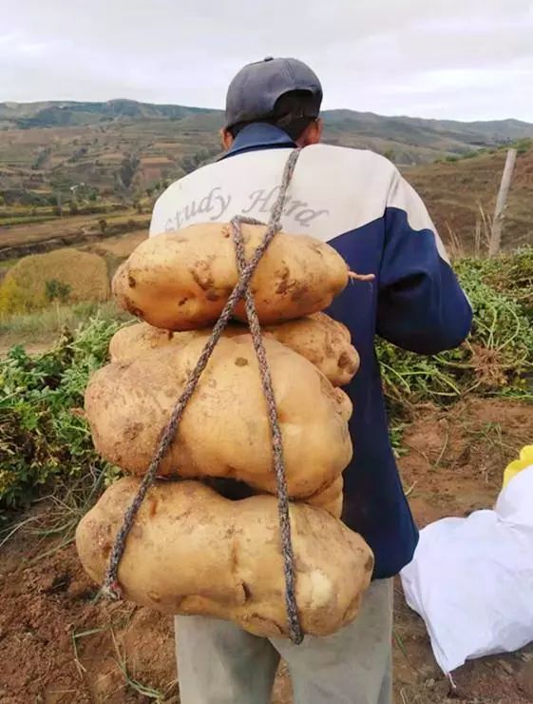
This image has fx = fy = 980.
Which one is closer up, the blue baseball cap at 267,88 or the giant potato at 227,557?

The giant potato

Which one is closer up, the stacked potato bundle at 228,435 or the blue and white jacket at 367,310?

The stacked potato bundle

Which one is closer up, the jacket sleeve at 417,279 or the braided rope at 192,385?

The braided rope

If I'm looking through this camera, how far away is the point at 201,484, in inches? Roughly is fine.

Approximately 55 inches

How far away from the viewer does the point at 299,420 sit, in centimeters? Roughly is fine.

Approximately 134 centimeters

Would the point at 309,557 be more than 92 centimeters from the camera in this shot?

Yes

